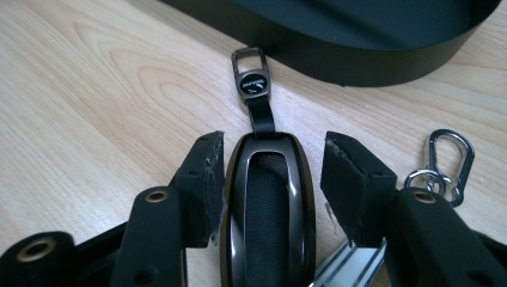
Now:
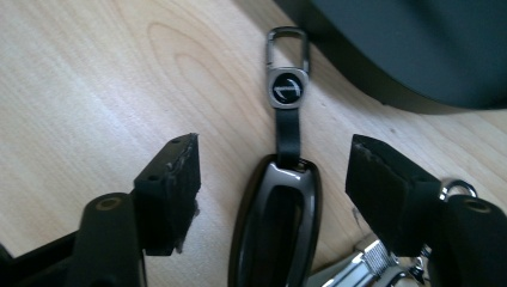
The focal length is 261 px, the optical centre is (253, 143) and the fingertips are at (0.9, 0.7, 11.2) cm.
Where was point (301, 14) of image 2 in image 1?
[256, 35]
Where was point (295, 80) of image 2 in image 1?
[259, 77]
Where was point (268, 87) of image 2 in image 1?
[238, 89]
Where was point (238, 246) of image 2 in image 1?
[227, 225]
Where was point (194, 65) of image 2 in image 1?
[175, 88]
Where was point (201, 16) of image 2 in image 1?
[179, 56]
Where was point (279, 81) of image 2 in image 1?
[245, 81]
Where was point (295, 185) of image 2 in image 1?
[275, 150]
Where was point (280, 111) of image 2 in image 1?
[251, 101]
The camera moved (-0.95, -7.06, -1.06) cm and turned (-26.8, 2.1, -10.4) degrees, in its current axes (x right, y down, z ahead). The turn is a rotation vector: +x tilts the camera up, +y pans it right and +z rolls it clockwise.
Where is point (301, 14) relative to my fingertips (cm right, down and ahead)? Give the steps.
In image 1: (256, 35)
Lens distortion: small
With the camera's turn undone = (256, 35) rotated by (26.8, -2.1, 10.4) degrees = (287, -156)
Disparity in y = -156 - 14 = -170 px
Pixels from centre = -156 - 143 = -299 px
Depth = (focal length * move down - pixels from centre * move ahead) / disparity = (261 * (-7.06) - (-299) * (-1.06)) / (-170) = (-1842.66 - 316.94) / (-170) = -2159.6 / (-170) = 12.7 cm
Right of the camera = (x - centre x) * depth / focal length = (301 - 253) * 12.7 / 261 = 2.3 cm
Down from the camera = (y - centre y) * depth / focal length = (14 - 143) * 12.7 / 261 = -6.3 cm
Offset = (right, down, depth) - fingertips = (2.3, -6.3, 12.7) - (0.9, 0.7, 11.2) = (1.4, -7.0, 1.5) cm
Would the fingertips close on that exact spot? no
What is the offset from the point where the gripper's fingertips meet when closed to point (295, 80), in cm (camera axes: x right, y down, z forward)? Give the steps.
In image 1: (259, 77)
Lens distortion: small
With the camera's turn undone = (259, 77) rotated by (26.8, -2.1, 10.4) degrees = (278, -81)
Disparity in y = -81 - 80 = -161 px
Pixels from centre = -81 - 143 = -224 px
Depth = (focal length * move down - pixels from centre * move ahead) / disparity = (261 * (-7.06) - (-224) * (-1.06)) / (-161) = (-1842.66 - 237.44) / (-161) = -2080.1 / (-161) = 12.9 cm
Right of the camera = (x - centre x) * depth / focal length = (295 - 253) * 12.9 / 261 = 2.1 cm
Down from the camera = (y - centre y) * depth / focal length = (80 - 143) * 12.9 / 261 = -3.1 cm
Offset = (right, down, depth) - fingertips = (2.1, -3.1, 12.9) - (0.9, 0.7, 11.2) = (1.2, -3.8, 1.7) cm
Would the fingertips close on that exact spot? no
